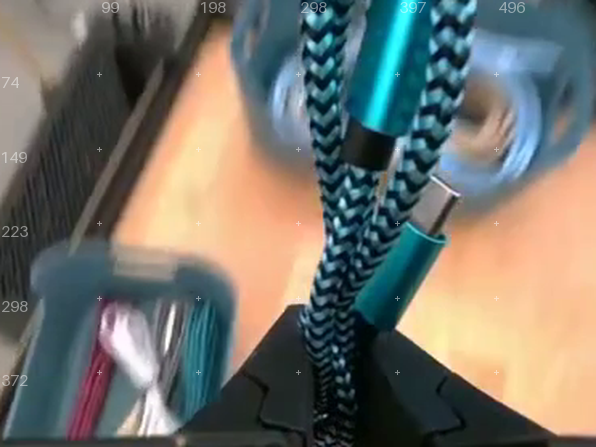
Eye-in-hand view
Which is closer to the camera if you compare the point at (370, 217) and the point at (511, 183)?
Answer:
The point at (370, 217).
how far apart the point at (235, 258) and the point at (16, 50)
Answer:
Around 152.6 centimeters.
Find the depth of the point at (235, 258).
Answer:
Around 44.8 centimeters.
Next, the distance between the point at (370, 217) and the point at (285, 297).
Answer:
Around 36.1 centimeters.
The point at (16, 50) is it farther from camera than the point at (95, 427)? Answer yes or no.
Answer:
Yes.
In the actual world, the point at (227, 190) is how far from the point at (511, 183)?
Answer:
Around 24.0 centimeters.
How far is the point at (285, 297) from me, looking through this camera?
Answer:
Around 43.6 centimeters.
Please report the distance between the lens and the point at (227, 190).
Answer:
Around 47.6 centimeters.
